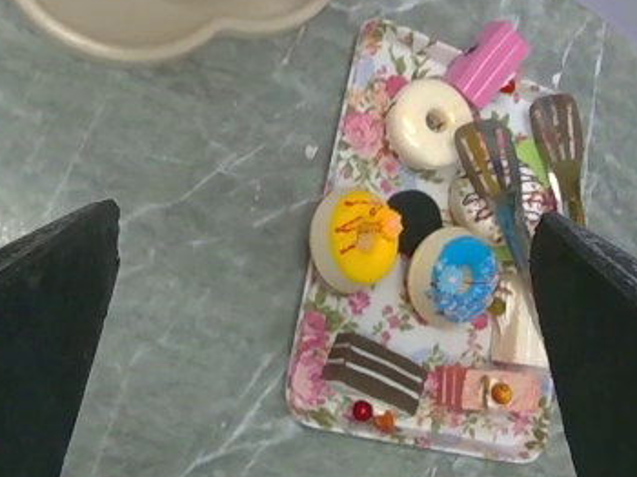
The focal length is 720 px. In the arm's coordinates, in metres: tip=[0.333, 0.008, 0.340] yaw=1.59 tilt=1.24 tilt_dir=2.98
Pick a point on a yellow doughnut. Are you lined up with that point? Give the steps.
Yellow doughnut: pixel (355, 232)
Going straight down, the gripper lands at: (89, 315)
Gap right in the picture: about 0.152 m
Gap up in the picture: about 0.058 m
Picture right, in the arm's axes = (cos(yaw), sin(yaw)) = (cos(1.59), sin(1.59)) = (-0.019, 1.000)
Picture up, in the arm's axes = (-sin(yaw), cos(yaw)) = (-1.000, -0.019)
Move = gap right * picture right + gap up * picture up = 0.152 * (-0.019, 1.000) + 0.058 * (-1.000, -0.019) = (-0.061, 0.151) m
Goal = tip + move = (0.333, 0.008) + (-0.061, 0.151) = (0.272, 0.159) m
Distance to move = sqrt((-0.061)^2 + 0.151^2) = 0.163 m
Lined up (within 0.02 m)? 0.163 >= 0.02, so no
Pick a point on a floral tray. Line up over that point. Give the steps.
Floral tray: pixel (395, 55)
Going straight down, the gripper lands at: (89, 315)
Gap right in the picture: about 0.202 m
Gap up in the picture: about 0.208 m
Picture right, in the arm's axes = (cos(yaw), sin(yaw)) = (cos(1.59), sin(1.59)) = (-0.019, 1.000)
Picture up, in the arm's axes = (-sin(yaw), cos(yaw)) = (-1.000, -0.019)
Move = gap right * picture right + gap up * picture up = 0.202 * (-0.019, 1.000) + 0.208 * (-1.000, -0.019) = (-0.212, 0.198) m
Goal = tip + move = (0.333, 0.008) + (-0.212, 0.198) = (0.121, 0.206) m
Distance to move = sqrt((-0.212)^2 + 0.198^2) = 0.290 m
Lined up already (within 0.02 m)? 0.290 >= 0.02, so no
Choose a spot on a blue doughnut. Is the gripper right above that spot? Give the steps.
Blue doughnut: pixel (465, 279)
Going straight down, the gripper lands at: (89, 315)
Gap right in the picture: about 0.243 m
Gap up in the picture: about 0.034 m
Picture right, in the arm's axes = (cos(yaw), sin(yaw)) = (cos(1.59), sin(1.59)) = (-0.019, 1.000)
Picture up, in the arm's axes = (-sin(yaw), cos(yaw)) = (-1.000, -0.019)
Move = gap right * picture right + gap up * picture up = 0.243 * (-0.019, 1.000) + 0.034 * (-1.000, -0.019) = (-0.039, 0.242) m
Goal = tip + move = (0.333, 0.008) + (-0.039, 0.242) = (0.294, 0.250) m
Distance to move = sqrt((-0.039)^2 + 0.242^2) = 0.245 m
Lined up (within 0.02 m)? 0.245 >= 0.02, so no
